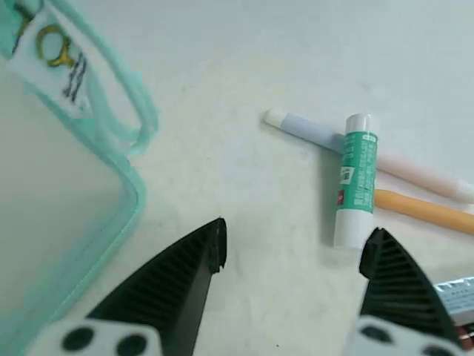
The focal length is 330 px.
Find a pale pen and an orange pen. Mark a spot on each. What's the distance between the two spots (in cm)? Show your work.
Pale pen: at (319, 133), depth ≈ 23.2 cm
Orange pen: at (423, 211), depth ≈ 20.6 cm
Gap across the image ≈ 7.7 cm
Depth gap = 23.2 - 20.6 = 2.6 cm
Distance = √(gap across the image² + depth gap²) = √(7.7² + 2.6²) = 8.1 cm
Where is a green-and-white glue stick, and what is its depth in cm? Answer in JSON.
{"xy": [354, 178], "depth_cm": 19.4}
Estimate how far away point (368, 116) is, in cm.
21.0
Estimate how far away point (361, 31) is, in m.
0.296
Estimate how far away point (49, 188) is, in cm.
22.5
